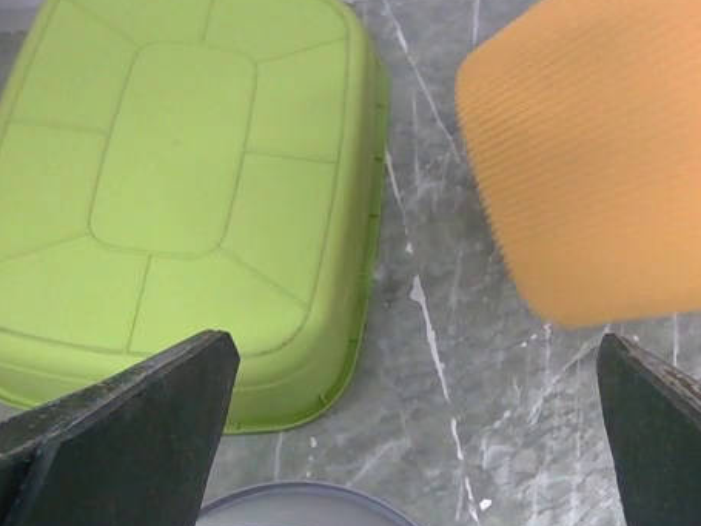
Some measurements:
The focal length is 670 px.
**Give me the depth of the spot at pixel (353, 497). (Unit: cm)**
46.2 cm.

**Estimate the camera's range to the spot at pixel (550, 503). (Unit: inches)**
18.2 in.

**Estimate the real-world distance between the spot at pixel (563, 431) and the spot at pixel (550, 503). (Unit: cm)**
5.3 cm.

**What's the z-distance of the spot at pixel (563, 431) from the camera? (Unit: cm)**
48.2 cm.

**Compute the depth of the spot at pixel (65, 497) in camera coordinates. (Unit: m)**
0.089 m.

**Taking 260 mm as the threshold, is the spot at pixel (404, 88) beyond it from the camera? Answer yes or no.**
Yes.

